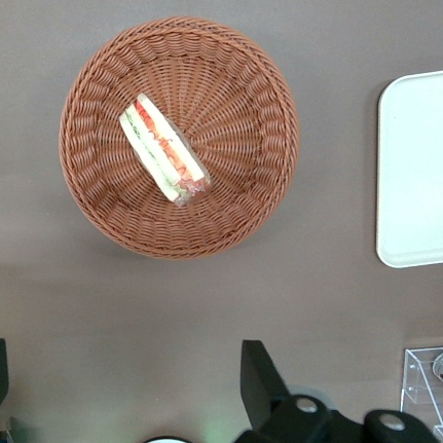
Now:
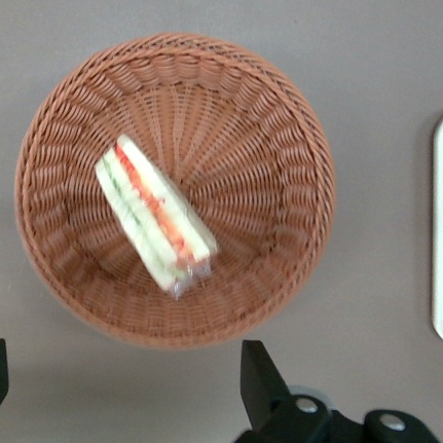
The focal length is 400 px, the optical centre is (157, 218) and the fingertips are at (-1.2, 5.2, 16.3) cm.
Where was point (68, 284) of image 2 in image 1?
[97, 207]
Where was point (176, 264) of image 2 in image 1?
[180, 183]
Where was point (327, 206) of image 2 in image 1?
[293, 150]
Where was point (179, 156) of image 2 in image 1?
[183, 111]
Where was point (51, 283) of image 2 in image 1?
[85, 205]
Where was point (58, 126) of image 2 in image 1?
[93, 86]
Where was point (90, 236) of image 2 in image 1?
[113, 174]
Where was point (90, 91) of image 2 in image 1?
[118, 60]
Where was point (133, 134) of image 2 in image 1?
[148, 93]
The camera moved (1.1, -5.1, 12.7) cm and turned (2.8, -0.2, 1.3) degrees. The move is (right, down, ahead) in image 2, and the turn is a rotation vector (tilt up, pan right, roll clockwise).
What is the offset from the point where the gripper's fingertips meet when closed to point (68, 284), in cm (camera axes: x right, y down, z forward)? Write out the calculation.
In image 1: (97, 207)
Lens distortion: small
Without the rotation = (97, 207) rotated by (-2.8, 0.2, -1.3) degrees = (98, 228)
Shift in y = 228 - 284 = -56 px
Pixels from centre = 228 - 218 = 10 px
Depth = (focal length × move down - pixels from centre × move ahead) / shift = (400 × (-5.1) - 10 × 12.7) / (-56) = (-2040 - 127) / (-56) = -2167 / (-56) = 38.7 cm
Right of the camera = (x - centre x) × depth / focal length = (68 - 157) × 38.7 / 400 = -8.6 cm
Down from the camera = (y - centre y) × depth / focal length = (284 - 218) × 38.7 / 400 = 6.4 cm
Offset = (right, down, depth) - fingertips = (-8.6, 6.4, 38.7) - (-1.2, 5.2, 16.3) = (-7.4, 1.2, 22.4) cm
Between the fingers? no
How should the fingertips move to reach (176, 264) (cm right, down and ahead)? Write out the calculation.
In image 1: (180, 183)
Lens distortion: small
Without the rotation = (180, 183) rotated by (-2.8, 0.2, -1.3) degrees = (181, 202)
Shift in y = 202 - 264 = -62 px
Pixels from centre = 202 - 218 = -16 px
Depth = (focal length × move down - pixels from centre × move ahead) / shift = (400 × (-5.1) - (-16) × 12.7) / (-62) = (-2040 - (-203.2)) / (-62) = -1836.8 / (-62) = 29.6 cm
Right of the camera = (x - centre x) × depth / focal length = (176 - 157) × 29.6 / 400 = 1.4 cm
Down from the camera = (y - centre y) × depth / focal length = (264 - 218) × 29.6 / 400 = 3.4 cm
Offset = (right, down, depth) - fingertips = (1.4, 3.4, 29.6) - (-1.2, 5.2, 16.3) = (2.6, -1.8, 13.3) cm
Between the fingers? no
